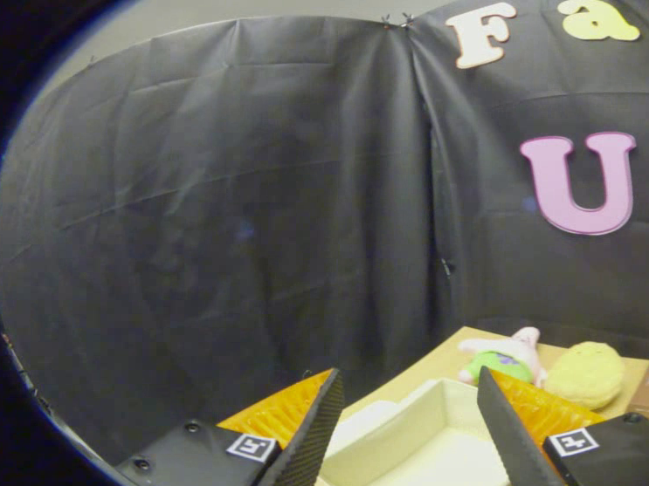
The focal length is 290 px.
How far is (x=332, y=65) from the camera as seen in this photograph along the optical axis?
82.5cm

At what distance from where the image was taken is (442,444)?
34.4 centimetres

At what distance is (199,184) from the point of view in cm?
70.5

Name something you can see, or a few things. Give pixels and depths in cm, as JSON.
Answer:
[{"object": "round yellow plush", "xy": [585, 374], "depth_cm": 27.3}, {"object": "wooden table", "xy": [421, 373], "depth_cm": 57.9}, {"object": "white storage box", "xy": [382, 454], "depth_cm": 29.5}]

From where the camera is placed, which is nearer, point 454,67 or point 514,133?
point 514,133

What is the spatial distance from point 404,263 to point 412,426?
626mm

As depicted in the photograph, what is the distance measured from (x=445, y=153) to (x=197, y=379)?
1091mm

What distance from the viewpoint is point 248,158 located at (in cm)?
74.8

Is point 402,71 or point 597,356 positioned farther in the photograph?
point 402,71

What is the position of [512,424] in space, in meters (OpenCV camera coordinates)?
(0.061, 0.076, 0.066)

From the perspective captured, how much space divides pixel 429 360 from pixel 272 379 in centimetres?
45.1

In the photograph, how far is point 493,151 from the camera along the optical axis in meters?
0.727

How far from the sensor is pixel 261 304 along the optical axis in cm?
75.1

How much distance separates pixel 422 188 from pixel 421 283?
358 millimetres

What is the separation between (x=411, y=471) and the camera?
30.6 cm

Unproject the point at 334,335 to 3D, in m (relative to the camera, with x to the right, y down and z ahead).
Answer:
(0.017, 0.314, 0.820)

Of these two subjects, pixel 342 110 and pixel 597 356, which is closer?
pixel 597 356

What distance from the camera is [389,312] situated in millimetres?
890
